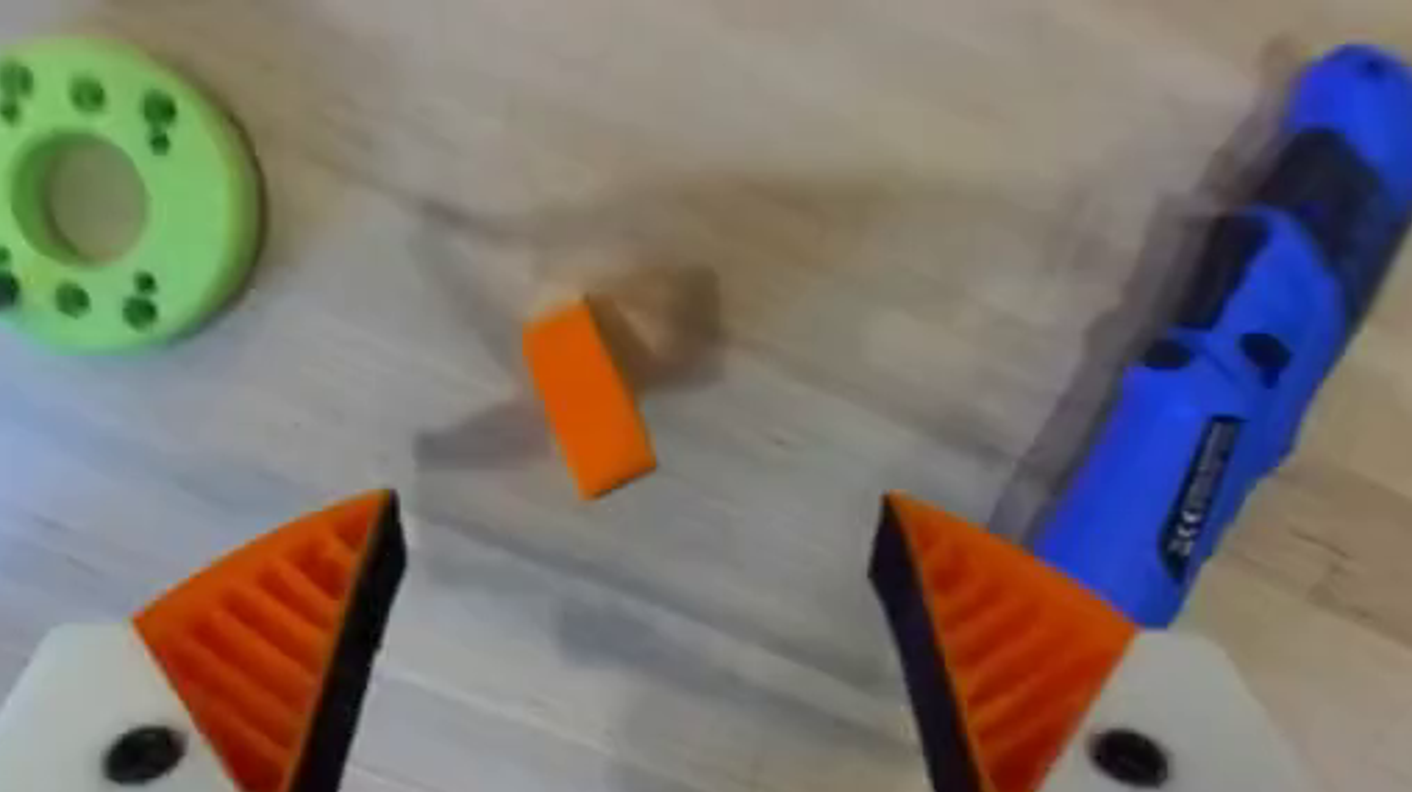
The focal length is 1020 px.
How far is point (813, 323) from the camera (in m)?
0.321
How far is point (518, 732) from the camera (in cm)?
35.1
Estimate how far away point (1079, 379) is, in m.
0.330
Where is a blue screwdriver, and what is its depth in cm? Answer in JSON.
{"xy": [1238, 404], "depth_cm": 29.2}
